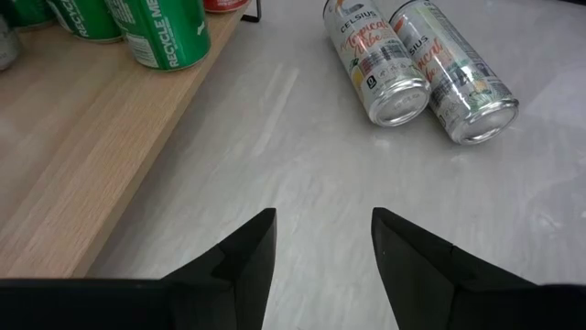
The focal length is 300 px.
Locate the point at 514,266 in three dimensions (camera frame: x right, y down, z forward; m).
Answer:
(0.168, 0.076, 0.225)

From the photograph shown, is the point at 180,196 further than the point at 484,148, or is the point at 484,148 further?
the point at 484,148

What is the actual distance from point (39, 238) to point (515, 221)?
1.109ft

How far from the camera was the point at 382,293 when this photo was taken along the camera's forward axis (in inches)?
8.21

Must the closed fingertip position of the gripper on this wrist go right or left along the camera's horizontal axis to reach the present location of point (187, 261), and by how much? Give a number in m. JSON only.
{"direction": "left", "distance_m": 0.087}

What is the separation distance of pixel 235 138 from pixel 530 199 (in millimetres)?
269

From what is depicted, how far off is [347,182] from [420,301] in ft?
0.61

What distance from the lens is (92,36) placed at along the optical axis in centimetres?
24.2

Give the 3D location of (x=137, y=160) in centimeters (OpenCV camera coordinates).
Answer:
(-10.5, -0.5, 19.7)

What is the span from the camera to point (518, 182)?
26.8 centimetres

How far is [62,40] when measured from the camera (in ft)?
0.84

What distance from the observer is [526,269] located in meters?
0.22

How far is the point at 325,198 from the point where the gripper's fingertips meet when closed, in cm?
13.8

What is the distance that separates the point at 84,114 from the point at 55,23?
0.395ft

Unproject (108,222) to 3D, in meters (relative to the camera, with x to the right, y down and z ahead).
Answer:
(-0.111, 0.032, 0.174)

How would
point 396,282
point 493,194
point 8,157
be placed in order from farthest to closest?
point 493,194 > point 8,157 > point 396,282

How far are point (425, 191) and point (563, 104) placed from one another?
22.1 centimetres

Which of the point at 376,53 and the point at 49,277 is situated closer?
the point at 49,277

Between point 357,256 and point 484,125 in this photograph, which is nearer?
point 357,256

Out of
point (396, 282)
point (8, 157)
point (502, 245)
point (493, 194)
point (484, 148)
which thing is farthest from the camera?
point (484, 148)

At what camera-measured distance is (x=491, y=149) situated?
0.943 feet

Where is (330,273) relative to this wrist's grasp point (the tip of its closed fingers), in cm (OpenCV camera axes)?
(1.5, 5.7, 10.4)

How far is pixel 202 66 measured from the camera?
0.823 ft

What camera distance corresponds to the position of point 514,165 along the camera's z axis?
27.9 centimetres

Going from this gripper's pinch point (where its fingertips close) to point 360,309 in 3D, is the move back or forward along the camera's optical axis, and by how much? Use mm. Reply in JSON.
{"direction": "forward", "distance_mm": 92}

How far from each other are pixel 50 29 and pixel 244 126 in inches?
7.55

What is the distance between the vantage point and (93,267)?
0.665ft
